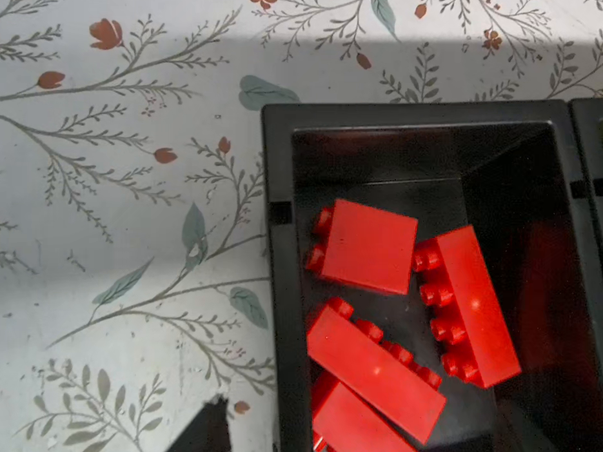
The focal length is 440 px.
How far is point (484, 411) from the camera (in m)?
0.213
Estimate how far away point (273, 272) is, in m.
0.133
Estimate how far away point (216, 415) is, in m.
0.089
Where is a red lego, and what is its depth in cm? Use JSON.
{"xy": [467, 324], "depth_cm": 18.9}
